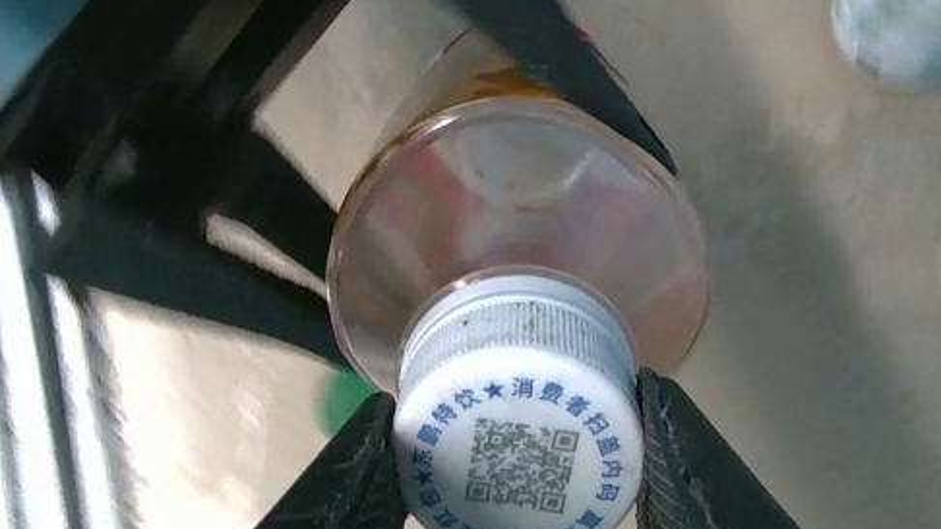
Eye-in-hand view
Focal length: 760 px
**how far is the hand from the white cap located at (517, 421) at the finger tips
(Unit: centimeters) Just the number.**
1.1

